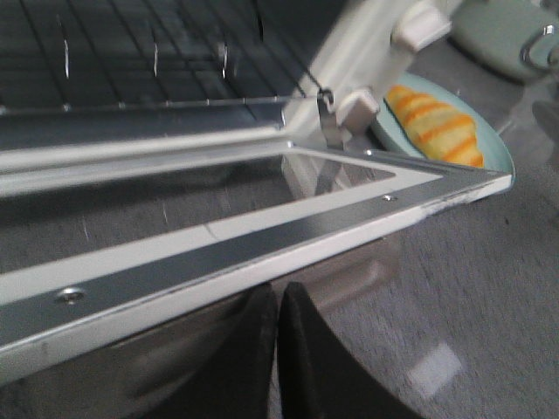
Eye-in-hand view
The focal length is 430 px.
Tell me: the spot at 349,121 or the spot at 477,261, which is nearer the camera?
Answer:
the spot at 349,121
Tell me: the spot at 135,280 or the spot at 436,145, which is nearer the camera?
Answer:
the spot at 135,280
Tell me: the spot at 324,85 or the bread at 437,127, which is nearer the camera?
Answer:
the spot at 324,85
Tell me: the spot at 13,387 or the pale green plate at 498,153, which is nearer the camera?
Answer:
the spot at 13,387
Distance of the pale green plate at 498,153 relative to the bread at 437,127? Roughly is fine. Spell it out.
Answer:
twelve centimetres
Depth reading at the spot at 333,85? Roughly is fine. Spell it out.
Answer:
thirty centimetres
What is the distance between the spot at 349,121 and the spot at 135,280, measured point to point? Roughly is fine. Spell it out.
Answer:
twenty-five centimetres
